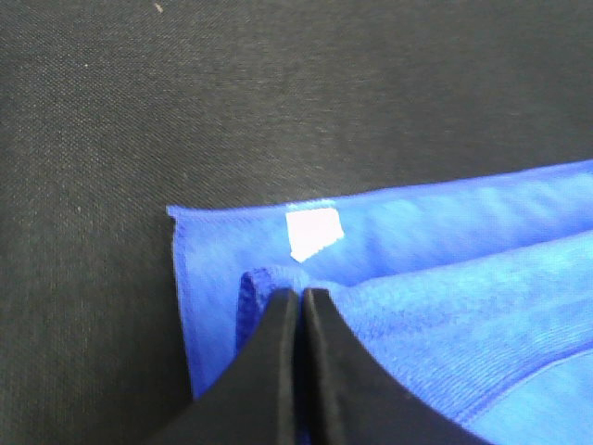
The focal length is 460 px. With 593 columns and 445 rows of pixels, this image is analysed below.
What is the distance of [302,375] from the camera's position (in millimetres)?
105

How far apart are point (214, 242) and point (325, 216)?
0.188 feet

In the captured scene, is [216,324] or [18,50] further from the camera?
[18,50]

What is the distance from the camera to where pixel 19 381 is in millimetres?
167

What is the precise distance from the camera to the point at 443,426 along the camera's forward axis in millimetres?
62

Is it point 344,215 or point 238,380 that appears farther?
point 344,215

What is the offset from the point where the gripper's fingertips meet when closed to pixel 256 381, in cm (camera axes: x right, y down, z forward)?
(-0.6, -0.2, -4.5)

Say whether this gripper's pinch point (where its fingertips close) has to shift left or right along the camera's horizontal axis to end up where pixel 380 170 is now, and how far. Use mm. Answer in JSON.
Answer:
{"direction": "right", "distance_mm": 47}

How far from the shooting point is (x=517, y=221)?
255 mm

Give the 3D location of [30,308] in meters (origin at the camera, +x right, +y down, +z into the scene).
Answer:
(-0.103, 0.041, 0.180)

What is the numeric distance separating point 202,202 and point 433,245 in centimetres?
11.8

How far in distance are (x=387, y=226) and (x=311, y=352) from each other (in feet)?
0.500

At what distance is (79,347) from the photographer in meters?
0.177

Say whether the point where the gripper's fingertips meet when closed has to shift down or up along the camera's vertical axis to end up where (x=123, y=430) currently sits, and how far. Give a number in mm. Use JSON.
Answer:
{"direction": "down", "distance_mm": 51}

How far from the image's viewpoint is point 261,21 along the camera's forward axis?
296mm

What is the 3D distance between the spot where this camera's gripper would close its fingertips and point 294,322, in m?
0.023

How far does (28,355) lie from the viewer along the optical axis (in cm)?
17.1

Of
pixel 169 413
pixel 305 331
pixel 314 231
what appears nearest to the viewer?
pixel 305 331

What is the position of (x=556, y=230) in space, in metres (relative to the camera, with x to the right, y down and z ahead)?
(0.146, 0.016, 0.257)

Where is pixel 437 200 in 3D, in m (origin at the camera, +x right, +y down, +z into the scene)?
(0.078, -0.001, 0.251)

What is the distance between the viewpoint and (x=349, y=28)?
313mm

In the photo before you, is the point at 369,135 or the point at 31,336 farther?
the point at 369,135

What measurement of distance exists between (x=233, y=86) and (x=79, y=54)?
0.084 meters

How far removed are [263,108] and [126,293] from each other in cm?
12.4

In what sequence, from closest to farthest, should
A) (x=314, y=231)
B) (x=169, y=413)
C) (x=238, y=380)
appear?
1. (x=238, y=380)
2. (x=169, y=413)
3. (x=314, y=231)

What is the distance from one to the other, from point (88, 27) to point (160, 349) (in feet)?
0.612

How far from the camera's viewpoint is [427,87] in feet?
0.972
